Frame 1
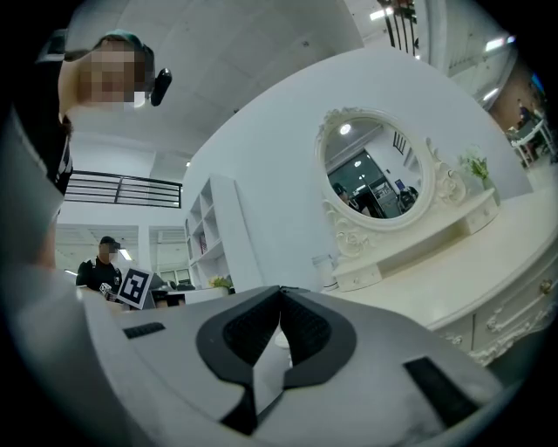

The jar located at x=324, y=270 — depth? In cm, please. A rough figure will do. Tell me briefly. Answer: About 59 cm.
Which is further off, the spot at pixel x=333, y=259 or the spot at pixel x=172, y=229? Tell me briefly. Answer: The spot at pixel x=172, y=229 is more distant.
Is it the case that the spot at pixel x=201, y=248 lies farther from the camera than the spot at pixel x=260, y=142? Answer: yes
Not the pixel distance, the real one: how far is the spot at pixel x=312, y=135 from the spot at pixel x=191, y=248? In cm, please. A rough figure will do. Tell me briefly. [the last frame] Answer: That's roughly 164 cm.
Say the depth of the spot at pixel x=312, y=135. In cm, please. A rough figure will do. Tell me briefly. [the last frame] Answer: Somewhere near 77 cm.
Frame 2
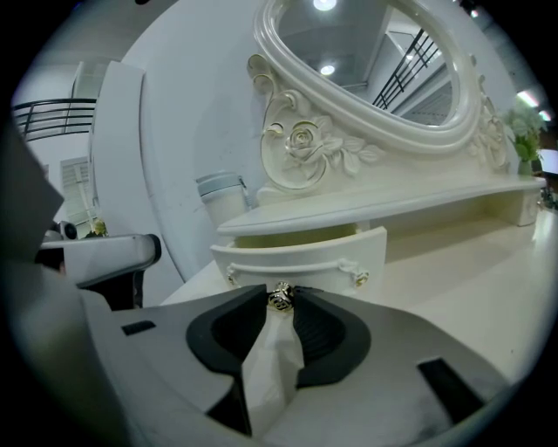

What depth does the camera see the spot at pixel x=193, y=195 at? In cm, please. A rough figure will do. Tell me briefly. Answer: Its depth is about 40 cm.
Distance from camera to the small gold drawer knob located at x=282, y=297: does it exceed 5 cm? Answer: yes
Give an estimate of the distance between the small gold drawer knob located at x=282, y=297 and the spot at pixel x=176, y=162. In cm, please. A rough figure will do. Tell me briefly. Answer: Somewhere around 54 cm.
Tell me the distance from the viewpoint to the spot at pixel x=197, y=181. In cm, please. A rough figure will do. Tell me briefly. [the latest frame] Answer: I'd say 23 cm.
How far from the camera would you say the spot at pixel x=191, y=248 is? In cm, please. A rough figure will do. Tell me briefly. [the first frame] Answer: The camera is 136 cm from the spot at pixel x=191, y=248.
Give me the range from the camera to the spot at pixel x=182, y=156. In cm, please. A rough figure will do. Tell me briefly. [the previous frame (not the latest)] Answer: The spot at pixel x=182, y=156 sits about 399 cm away.
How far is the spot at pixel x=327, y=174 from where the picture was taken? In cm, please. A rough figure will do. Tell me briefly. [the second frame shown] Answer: The camera is 22 cm from the spot at pixel x=327, y=174.
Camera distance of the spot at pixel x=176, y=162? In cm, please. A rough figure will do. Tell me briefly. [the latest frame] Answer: The camera is 38 cm from the spot at pixel x=176, y=162.
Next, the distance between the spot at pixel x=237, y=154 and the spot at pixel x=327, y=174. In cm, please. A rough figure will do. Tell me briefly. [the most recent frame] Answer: Estimated: 23 cm.
